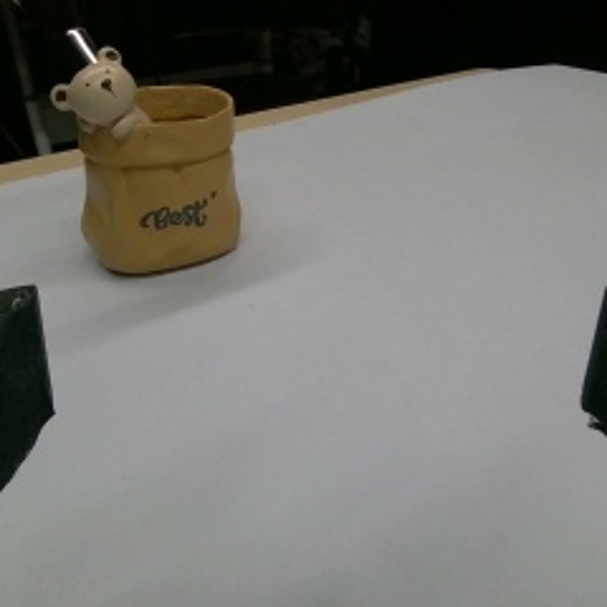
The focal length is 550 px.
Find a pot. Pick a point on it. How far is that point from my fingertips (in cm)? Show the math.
Where the fingertips would meet: pixel (327, 313), depth ≈ 11.2 cm
Pot: pixel (160, 178), depth ≈ 25.5 cm
Ahead = object depth − fingertip depth = 25.5 − 11.2 = 14.3 cm
Right of the fingertips ≈ -6.5 cm
Down from the fingertips ≈ -6.0 cm
Straight-line distance = √(ahead² + right² + down²) = √(14.3² + (-6.5)² + (-6.0)²) = 16.8 cm
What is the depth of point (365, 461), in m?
0.189
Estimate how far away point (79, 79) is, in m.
0.229
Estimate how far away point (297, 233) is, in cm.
32.1
